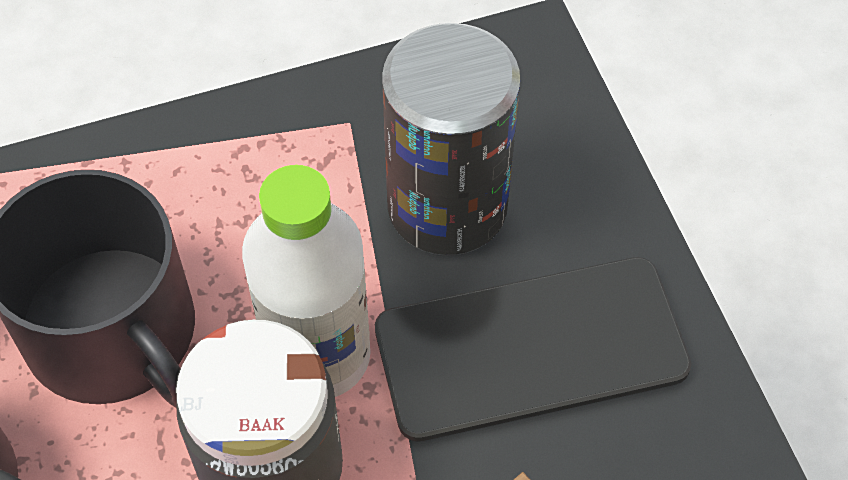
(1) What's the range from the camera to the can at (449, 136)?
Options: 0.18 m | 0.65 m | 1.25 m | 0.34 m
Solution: 0.65 m
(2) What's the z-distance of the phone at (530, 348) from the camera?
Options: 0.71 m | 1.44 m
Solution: 0.71 m
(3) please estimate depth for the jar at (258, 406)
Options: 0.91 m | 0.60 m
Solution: 0.60 m
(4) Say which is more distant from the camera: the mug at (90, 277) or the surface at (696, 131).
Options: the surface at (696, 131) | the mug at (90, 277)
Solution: the surface at (696, 131)
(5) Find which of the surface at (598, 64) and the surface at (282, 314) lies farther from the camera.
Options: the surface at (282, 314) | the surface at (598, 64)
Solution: the surface at (598, 64)
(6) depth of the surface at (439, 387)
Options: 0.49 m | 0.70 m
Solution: 0.70 m
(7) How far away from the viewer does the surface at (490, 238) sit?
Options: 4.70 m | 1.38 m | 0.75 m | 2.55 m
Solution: 0.75 m
